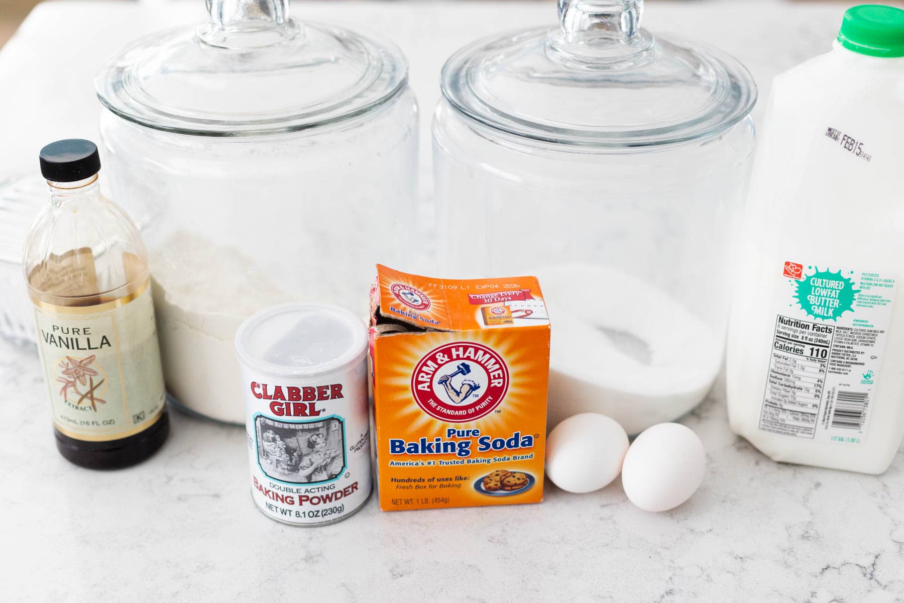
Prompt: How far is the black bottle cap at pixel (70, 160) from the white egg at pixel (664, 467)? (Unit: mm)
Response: roughly 340 mm

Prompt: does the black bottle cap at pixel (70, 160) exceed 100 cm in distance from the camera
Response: no

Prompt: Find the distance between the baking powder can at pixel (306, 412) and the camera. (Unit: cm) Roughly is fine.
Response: roughly 72 cm

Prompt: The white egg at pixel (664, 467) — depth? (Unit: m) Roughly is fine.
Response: roughly 0.73 m

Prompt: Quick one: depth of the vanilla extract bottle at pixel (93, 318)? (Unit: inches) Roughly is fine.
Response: roughly 29 in

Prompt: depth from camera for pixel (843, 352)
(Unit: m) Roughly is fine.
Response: roughly 0.75 m

